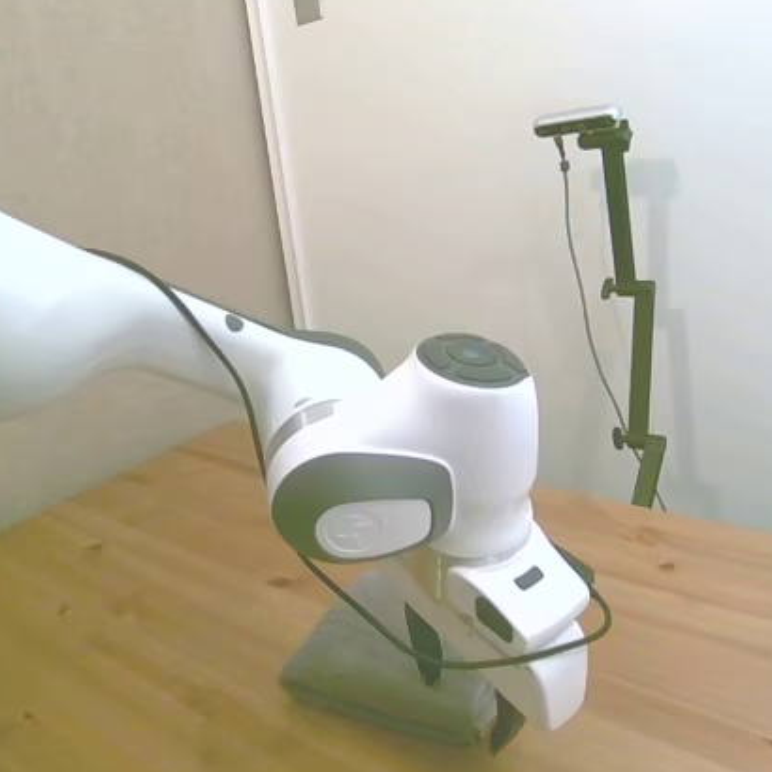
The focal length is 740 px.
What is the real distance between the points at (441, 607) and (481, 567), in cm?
9.5
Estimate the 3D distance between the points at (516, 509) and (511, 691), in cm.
14.3
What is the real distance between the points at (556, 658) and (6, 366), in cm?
37.2
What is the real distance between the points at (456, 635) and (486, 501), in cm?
15.6
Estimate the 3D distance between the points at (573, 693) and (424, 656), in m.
0.169
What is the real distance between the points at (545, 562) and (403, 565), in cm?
13.2
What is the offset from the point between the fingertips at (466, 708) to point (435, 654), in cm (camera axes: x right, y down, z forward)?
-2.3, -3.8, 1.8
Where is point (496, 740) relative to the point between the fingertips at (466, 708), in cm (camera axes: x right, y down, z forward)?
1.5, 0.1, -4.8
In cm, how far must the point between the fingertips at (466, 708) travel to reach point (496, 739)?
5.1
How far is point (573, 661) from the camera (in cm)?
47.9
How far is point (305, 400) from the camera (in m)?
0.477
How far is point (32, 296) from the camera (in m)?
0.355
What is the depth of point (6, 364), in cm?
35.1
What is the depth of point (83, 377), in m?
0.408
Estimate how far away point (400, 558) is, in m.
0.591
